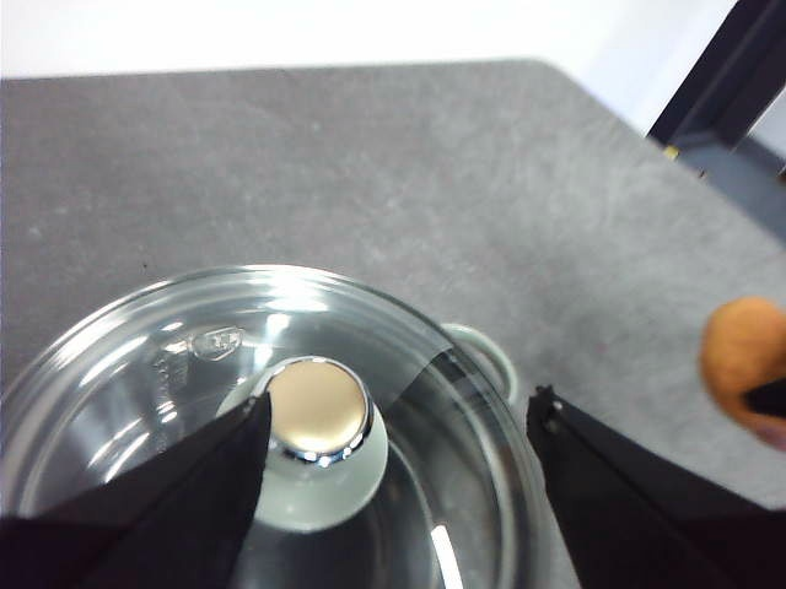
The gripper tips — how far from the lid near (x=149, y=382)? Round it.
My estimate: 0.20 metres.

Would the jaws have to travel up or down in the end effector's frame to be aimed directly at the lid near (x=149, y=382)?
Go down.

